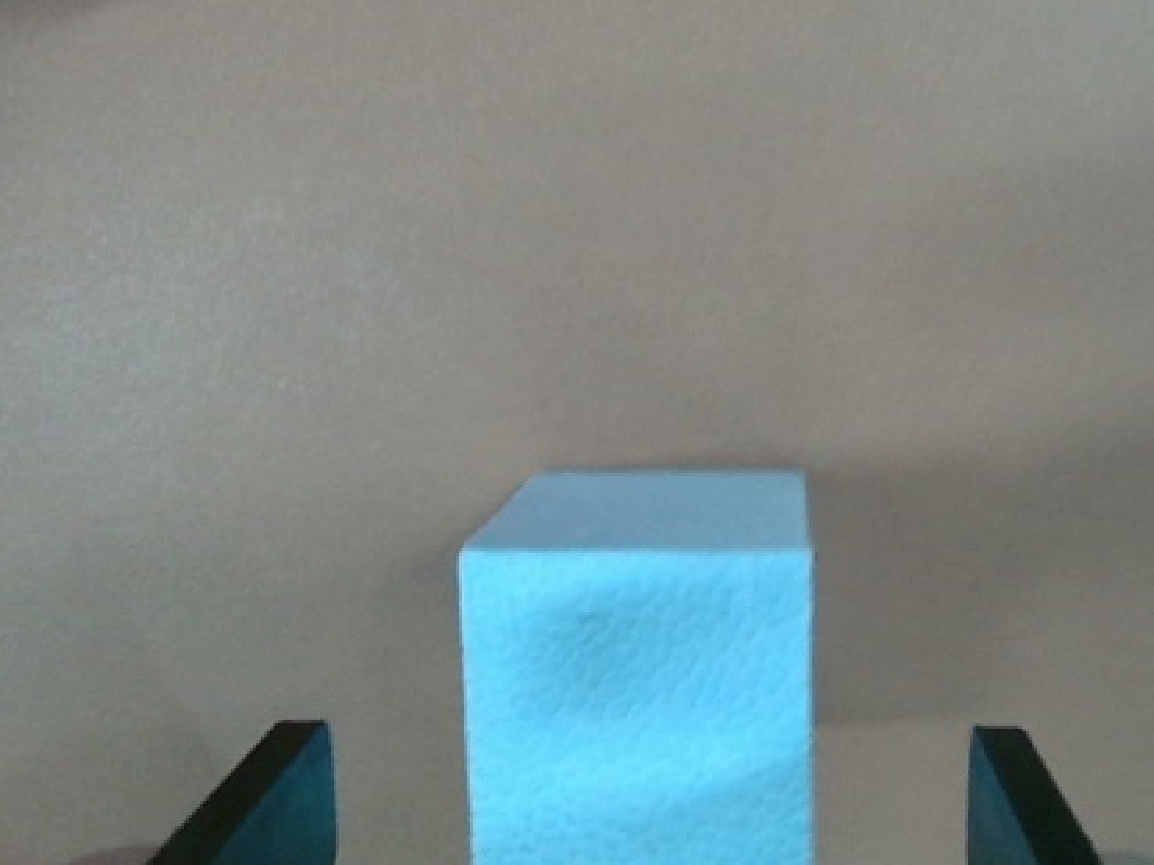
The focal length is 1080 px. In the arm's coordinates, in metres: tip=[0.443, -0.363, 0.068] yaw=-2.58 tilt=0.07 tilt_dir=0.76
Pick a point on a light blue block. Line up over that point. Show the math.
Light blue block: pixel (638, 604)
Spot straight below the gripper: (661, 746)
Error right in the image ~ -0.003 m
Error up in the image ~ 0.025 m
Image right, in the arm's axes = (cos(yaw), sin(yaw)) = (cos(-2.58), sin(-2.58)) = (-0.846, -0.533)
Image up, in the arm's axes = (-sin(yaw), cos(yaw)) = (0.533, -0.846)
Move = error right * image right + error up * image up = -0.003 * (-0.846, -0.533) + 0.025 * (0.533, -0.846) = (0.016, -0.020) m
New position = tip + move = (0.443, -0.363) + (0.016, -0.020) = (0.459, -0.383) m
Length of the move = sqrt(0.016**2 + (-0.020)**2) = 0.026 m
Lined up already (within 0.02 m)? 0.026 >= 0.02, so no
